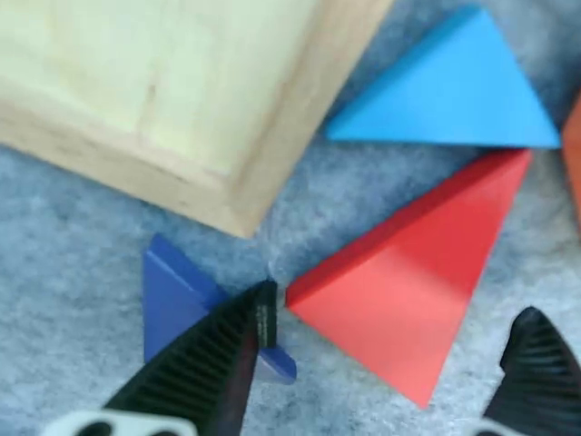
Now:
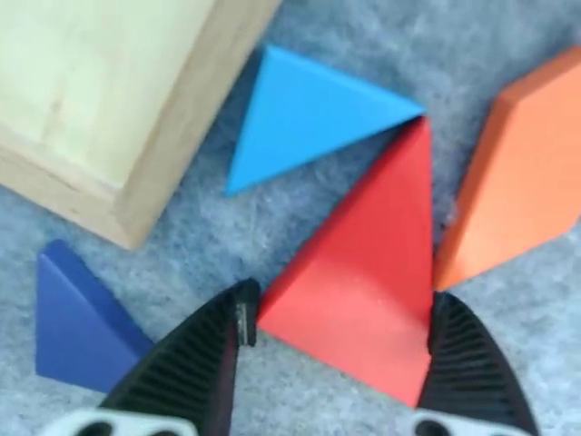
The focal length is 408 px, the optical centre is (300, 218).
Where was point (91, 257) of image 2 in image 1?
[189, 246]
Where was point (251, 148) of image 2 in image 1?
[384, 117]
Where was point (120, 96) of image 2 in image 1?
[224, 72]
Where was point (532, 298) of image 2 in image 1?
out of view
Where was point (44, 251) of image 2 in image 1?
[148, 247]
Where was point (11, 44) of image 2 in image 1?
[93, 22]
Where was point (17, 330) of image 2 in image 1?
[117, 322]
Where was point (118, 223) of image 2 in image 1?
[231, 212]
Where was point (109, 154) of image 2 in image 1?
[213, 139]
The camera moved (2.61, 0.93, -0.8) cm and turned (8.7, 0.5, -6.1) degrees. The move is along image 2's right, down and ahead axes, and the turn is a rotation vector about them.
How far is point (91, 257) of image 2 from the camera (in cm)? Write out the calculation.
Match in image 1: (189, 246)
Lens distortion: small
With the camera's turn undone = (189, 246) rotated by (-8.7, -0.5, 6.1) degrees = (177, 297)
Shift in x = 177 - 91 = 86 px
Pixels from centre = 177 - 300 = -123 px
Depth = (focal length * move right - pixels from centre * move ahead) / shift = (408 * 2.61 - (-123) * (-0.8)) / 86 = (1064.88 - 98.4) / 86 = 966.48 / 86 = 11.2 cm
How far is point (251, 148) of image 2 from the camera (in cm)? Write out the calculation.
Match in image 1: (384, 117)
Lens distortion: small
With the camera's turn undone = (384, 117) rotated by (-8.7, -0.5, 6.1) degrees = (385, 190)
Shift in x = 385 - 251 = 134 px
Pixels from centre = 385 - 300 = 85 px
Depth = (focal length * move right - pixels from centre * move ahead) / shift = (408 * 2.61 - 85 * (-0.8)) / 134 = (1064.88 - (-68)) / 134 = 1132.88 / 134 = 8.5 cm
